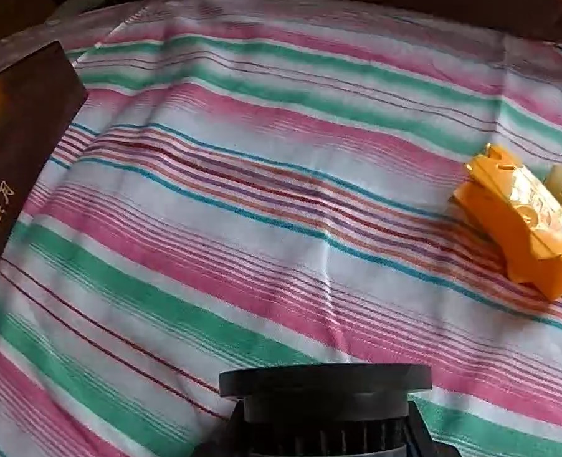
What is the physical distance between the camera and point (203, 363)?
0.433 feet

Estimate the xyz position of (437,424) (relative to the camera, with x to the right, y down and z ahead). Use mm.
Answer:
(53, 65, 108)

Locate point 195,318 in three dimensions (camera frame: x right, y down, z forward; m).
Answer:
(-0.033, 0.034, 0.143)

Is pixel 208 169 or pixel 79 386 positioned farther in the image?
pixel 208 169

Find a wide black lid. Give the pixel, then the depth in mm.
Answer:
(326, 381), 76 mm

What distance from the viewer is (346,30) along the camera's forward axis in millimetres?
257

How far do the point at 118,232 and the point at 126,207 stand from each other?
0.013 metres

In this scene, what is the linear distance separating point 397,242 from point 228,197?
3.07 inches

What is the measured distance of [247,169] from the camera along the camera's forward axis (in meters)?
0.182

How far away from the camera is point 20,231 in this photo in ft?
0.610

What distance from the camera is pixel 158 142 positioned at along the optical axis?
0.197 m

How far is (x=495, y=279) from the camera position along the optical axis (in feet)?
0.453

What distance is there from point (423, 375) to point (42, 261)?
0.582ft

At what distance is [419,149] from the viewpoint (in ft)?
0.595

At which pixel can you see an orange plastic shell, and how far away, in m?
(521, 224), 0.127 m

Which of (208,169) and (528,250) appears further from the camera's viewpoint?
(208,169)

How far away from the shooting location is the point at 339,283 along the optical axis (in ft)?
0.474

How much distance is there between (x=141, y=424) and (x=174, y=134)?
0.145m
